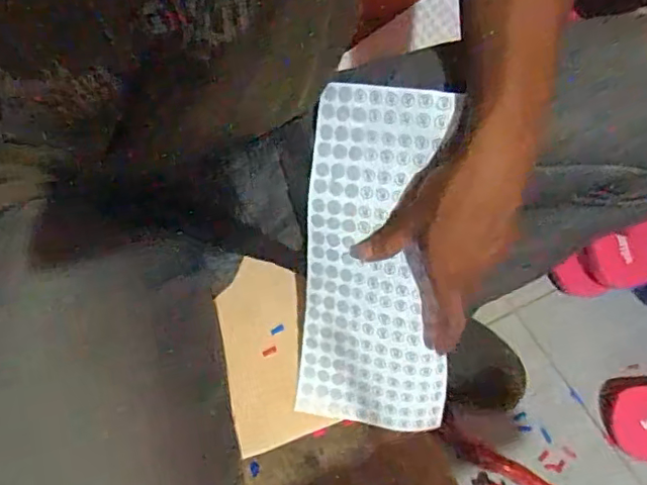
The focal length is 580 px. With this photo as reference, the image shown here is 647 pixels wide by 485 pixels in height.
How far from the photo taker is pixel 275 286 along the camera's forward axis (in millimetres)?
539

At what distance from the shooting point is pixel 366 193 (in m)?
0.430

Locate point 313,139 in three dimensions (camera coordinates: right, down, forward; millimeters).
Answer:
(-7, -78, 438)

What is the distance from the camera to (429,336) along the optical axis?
448 millimetres

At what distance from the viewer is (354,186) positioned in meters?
0.433

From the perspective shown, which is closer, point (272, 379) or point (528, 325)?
point (272, 379)

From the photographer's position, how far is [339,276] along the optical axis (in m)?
0.464

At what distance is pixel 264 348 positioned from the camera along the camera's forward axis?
20.68 inches

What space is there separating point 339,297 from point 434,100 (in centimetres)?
17.0

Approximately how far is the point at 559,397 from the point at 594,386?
1.71 inches

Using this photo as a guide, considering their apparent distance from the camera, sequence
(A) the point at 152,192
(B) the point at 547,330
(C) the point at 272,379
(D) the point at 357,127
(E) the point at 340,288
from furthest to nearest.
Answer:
(B) the point at 547,330 > (C) the point at 272,379 > (E) the point at 340,288 > (D) the point at 357,127 > (A) the point at 152,192

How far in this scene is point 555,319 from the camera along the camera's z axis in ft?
2.242

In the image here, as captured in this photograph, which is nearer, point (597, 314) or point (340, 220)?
point (340, 220)

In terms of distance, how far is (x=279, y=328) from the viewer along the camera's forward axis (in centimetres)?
53.0

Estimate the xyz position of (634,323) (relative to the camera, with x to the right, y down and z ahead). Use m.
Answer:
(0.354, 0.093, 0.690)

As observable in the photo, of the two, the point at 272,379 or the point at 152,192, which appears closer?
the point at 152,192

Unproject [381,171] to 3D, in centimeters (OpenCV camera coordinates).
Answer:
(4.2, -5.1, 42.1)

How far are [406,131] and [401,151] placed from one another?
0.014m

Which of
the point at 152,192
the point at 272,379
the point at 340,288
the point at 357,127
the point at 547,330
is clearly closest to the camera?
the point at 152,192

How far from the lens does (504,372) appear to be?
23.46 inches

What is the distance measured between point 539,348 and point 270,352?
324 millimetres

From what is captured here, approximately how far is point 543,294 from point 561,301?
0.82 inches

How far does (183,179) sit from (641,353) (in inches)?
22.07
